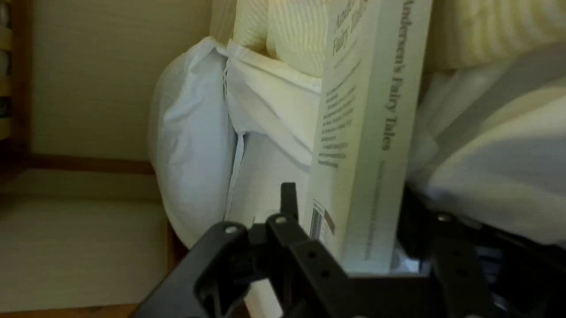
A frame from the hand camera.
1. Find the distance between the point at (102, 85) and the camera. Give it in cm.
125.4 cm.
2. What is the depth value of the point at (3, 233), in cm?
90.7 cm.
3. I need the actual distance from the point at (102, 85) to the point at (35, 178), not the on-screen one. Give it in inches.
17.1 in.
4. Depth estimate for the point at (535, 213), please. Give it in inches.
4.1 in.
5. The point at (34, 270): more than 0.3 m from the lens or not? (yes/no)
Yes.
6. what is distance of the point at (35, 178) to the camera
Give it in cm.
122.7 cm.
